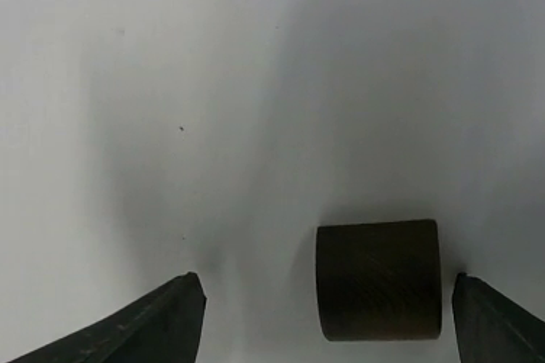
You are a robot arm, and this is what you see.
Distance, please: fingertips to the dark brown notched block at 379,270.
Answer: 0.021 metres
